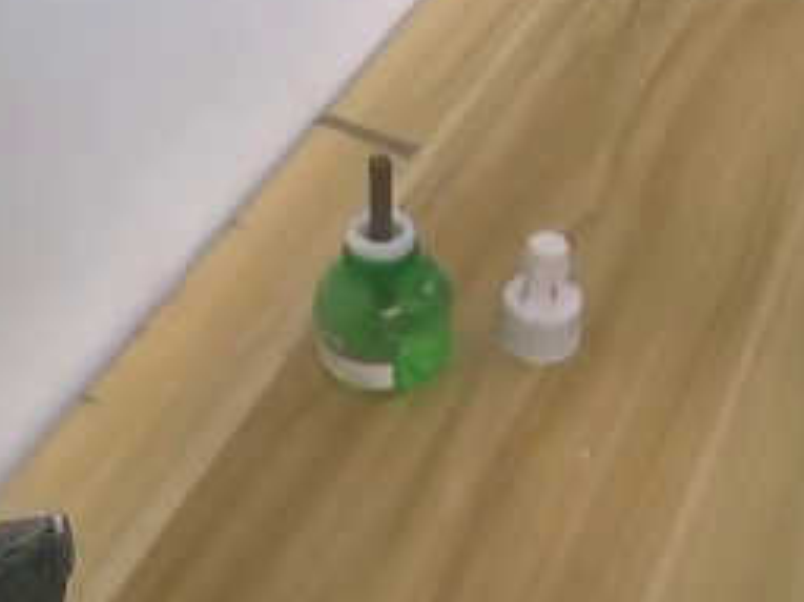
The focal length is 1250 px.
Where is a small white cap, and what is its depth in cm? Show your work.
Position in the image: (543, 304)
Endpoints: (502, 297), (581, 297)
Apparent size = 581 - 502 = 79 px
True size ≈ 2.5 cm
Distance from the camera = focal length · true size / apparent size = 1250 · 2.5 / 79 = 39.6 cm
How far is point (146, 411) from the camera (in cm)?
40.1
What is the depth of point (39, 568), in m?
0.094
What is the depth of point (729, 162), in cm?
48.1
